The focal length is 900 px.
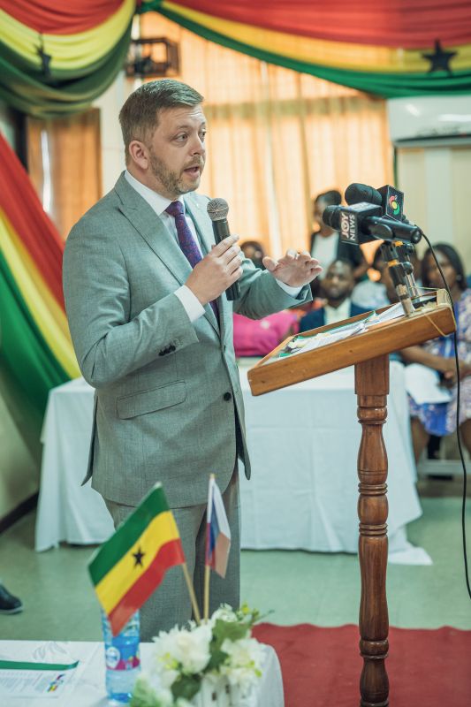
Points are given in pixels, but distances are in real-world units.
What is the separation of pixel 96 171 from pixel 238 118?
1.08 metres

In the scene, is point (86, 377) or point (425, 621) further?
point (425, 621)

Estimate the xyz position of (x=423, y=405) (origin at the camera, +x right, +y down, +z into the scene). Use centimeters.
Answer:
(90, 25, 432)

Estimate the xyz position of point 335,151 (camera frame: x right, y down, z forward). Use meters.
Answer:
(0.63, -1.28, 5.70)

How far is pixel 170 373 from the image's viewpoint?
76.2 inches

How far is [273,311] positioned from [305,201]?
149 inches

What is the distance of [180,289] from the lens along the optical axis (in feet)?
6.00

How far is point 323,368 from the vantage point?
172 centimetres

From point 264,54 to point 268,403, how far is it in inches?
107

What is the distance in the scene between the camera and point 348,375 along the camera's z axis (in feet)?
12.5

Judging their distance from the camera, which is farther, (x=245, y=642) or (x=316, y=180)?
(x=316, y=180)

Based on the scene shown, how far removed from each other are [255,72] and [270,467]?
10.1ft

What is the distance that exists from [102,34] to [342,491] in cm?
268

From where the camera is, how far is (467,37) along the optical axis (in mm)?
5152

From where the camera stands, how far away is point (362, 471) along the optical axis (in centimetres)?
192

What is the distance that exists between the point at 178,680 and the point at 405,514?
2405 mm

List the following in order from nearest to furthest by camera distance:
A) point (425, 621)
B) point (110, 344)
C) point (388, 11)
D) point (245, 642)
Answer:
point (245, 642), point (110, 344), point (425, 621), point (388, 11)

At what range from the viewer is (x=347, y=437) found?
3588mm

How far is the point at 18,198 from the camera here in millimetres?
4031

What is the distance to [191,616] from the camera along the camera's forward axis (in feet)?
6.68

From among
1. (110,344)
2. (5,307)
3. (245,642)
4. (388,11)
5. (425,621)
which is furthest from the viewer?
(388,11)

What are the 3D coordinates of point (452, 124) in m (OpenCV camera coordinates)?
(1.28, -1.35, 5.30)

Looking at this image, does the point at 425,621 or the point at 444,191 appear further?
the point at 444,191
